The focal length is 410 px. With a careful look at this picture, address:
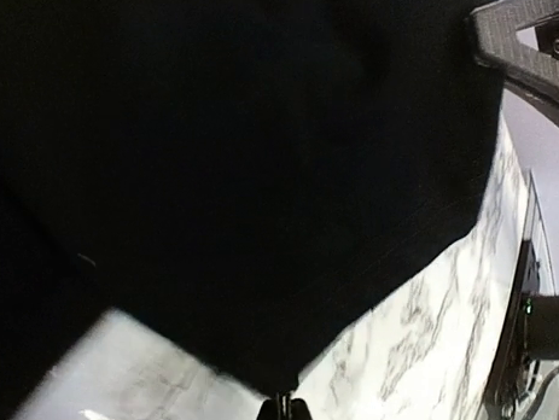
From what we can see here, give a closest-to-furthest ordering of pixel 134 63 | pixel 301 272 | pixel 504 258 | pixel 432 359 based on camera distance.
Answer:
pixel 134 63 < pixel 301 272 < pixel 432 359 < pixel 504 258

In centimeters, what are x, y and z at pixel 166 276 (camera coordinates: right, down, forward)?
(-2.9, 1.7, 10.1)

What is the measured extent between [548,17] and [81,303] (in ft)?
0.509

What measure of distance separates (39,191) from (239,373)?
74 mm

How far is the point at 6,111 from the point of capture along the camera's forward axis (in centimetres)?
7.4

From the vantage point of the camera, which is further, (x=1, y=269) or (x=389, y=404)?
(x=389, y=404)

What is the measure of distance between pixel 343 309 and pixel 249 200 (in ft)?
0.180

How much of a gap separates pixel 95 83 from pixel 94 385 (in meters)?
0.073

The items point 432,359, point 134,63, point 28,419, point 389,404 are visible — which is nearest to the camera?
point 28,419

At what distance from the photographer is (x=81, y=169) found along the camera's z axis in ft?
0.285

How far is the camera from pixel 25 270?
7.6 centimetres

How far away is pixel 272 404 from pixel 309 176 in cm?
7.5

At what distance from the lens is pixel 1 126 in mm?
73

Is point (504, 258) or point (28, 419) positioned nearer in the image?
point (28, 419)

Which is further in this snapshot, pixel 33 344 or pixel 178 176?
pixel 178 176

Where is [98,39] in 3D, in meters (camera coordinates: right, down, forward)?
(-0.046, -0.043, 0.089)

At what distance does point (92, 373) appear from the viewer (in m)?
0.084

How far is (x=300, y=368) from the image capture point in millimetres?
128

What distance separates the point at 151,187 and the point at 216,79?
3.8 cm

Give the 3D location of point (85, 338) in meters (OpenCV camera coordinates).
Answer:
(-0.045, 0.030, 0.084)

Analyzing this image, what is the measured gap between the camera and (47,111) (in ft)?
0.266

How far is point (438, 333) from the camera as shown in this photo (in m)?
0.202

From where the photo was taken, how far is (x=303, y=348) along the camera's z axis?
130 mm
